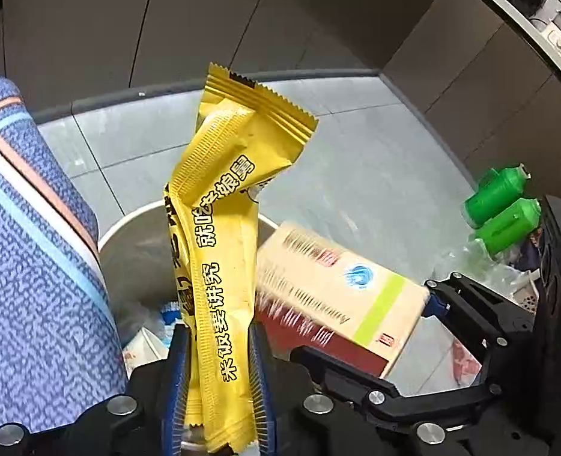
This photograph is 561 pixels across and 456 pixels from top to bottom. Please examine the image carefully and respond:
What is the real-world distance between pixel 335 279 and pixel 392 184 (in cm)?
117.3

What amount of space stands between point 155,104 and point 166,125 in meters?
0.091

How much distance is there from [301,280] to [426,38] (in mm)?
1744

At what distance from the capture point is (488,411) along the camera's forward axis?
13.1 cm

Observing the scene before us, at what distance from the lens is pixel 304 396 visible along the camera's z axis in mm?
84

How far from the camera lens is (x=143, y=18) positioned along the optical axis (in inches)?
28.33

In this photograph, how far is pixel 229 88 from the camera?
0.121 metres

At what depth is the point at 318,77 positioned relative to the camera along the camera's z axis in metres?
1.452

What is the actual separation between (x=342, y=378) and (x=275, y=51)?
3.887ft

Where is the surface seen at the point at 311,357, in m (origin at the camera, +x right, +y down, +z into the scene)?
(0.015, 0.059, 0.162)

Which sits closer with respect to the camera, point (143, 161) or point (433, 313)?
point (433, 313)

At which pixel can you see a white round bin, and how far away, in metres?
(133, 253), 0.287 metres

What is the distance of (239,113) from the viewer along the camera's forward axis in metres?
0.119

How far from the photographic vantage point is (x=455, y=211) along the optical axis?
56.02 inches

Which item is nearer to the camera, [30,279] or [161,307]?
[30,279]

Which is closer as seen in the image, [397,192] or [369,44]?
[397,192]

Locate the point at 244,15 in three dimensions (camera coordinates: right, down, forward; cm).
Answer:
(-7.9, -59.5, 90.9)

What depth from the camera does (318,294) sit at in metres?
0.198

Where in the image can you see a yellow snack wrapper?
[223, 265]
